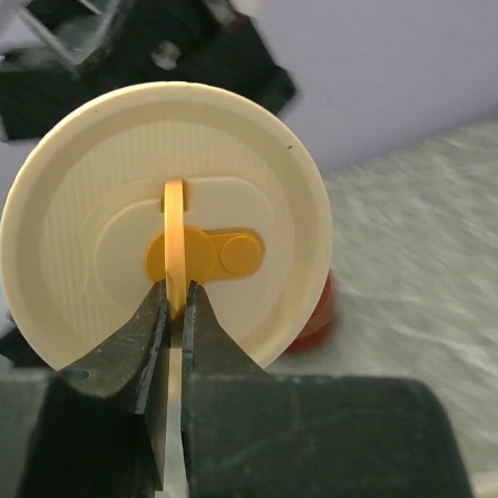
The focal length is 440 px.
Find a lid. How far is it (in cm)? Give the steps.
Position in the image: (81, 218)
Opposite edges: (0, 228), (330, 221)
Apparent span = √((330 − 0)² + (228 − 221)²) = 330 px
True span ≈ 11.0 cm
Depth = focal length × true span / apparent span = 440 × 11.0 / 330 = 14.7 cm
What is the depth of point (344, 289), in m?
0.537
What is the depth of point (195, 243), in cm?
14.5
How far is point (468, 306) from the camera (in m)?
0.462
